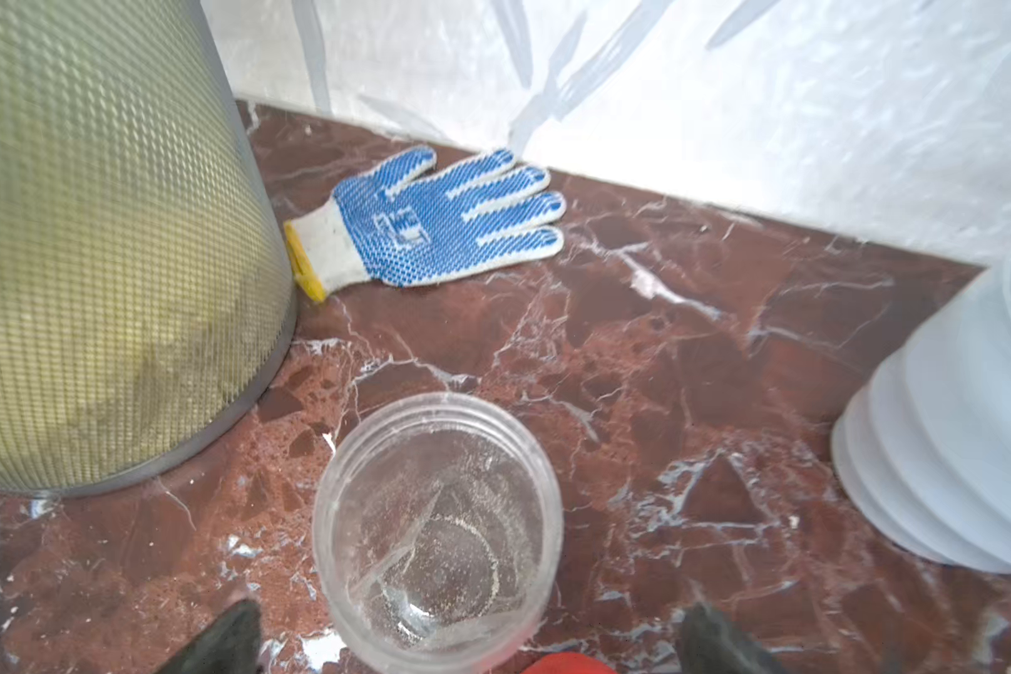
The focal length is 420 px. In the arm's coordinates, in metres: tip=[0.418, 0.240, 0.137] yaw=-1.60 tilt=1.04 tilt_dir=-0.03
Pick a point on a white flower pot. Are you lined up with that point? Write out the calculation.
White flower pot: at (953, 456)
Where the gripper would land if lowered straight down: (466, 648)
Gap right in the picture ≈ 0.200 m
Gap up in the picture ≈ 0.062 m
Picture right, in the arm's axes = (cos(yaw), sin(yaw)) = (cos(-1.60), sin(-1.60)) = (-0.029, -1.000)
Picture up, in the arm's axes = (-sin(yaw), cos(yaw)) = (1.000, -0.029)
Move = gap right × picture right + gap up × picture up = 0.200 × (-0.029, -1.000) + 0.062 × (1.000, -0.029) = (0.056, -0.202) m
Goal = tip + move = (0.418, 0.240) + (0.056, -0.202) = (0.474, 0.038) m
Distance to move = √(0.056² + (-0.202)²) = 0.210 m
Lined up (within 0.02 m)? 0.210 ≥ 0.02, so no
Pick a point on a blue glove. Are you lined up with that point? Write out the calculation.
Blue glove: at (433, 221)
Where the gripper would land if lowered straight down: (466, 648)
Gap right in the picture ≈ -0.030 m
Gap up in the picture ≈ 0.267 m
Picture right, in the arm's axes = (cos(yaw), sin(yaw)) = (cos(-1.60), sin(-1.60)) = (-0.029, -1.000)
Picture up, in the arm's axes = (-sin(yaw), cos(yaw)) = (1.000, -0.029)
Move = gap right × picture right + gap up × picture up = -0.030 × (-0.029, -1.000) + 0.267 × (1.000, -0.029) = (0.268, 0.022) m
Goal = tip + move = (0.418, 0.240) + (0.268, 0.022) = (0.686, 0.262) m
Distance to move = √(0.268² + 0.022²) = 0.269 m
Lined up (within 0.02 m)? 0.269 ≥ 0.02, so no
